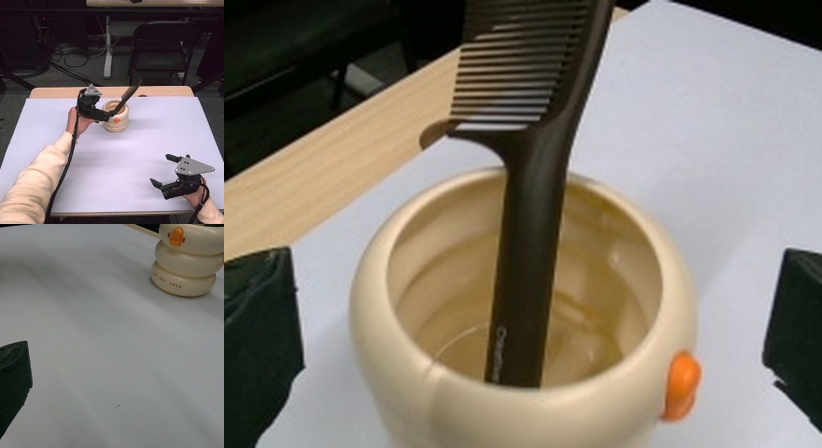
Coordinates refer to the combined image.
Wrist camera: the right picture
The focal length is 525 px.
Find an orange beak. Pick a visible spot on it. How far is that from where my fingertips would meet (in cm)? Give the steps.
Where the fingertips would meet: at (543, 279), depth ≈ 11.2 cm
Orange beak: at (681, 386), depth ≈ 13.4 cm
Forward = object depth - fingertip depth = 13.4 - 11.2 = 2.2 cm
Right of the fingertips ≈ 3.7 cm
Down from the fingertips ≈ 2.8 cm
Total distance = sqrt(forward^2 + right^2 + down^2) = sqrt(2.2^2 + 3.7^2 + 2.8^2) = 5.1 cm
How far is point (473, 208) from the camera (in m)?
0.18
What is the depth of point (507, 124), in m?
0.15
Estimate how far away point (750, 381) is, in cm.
23.4
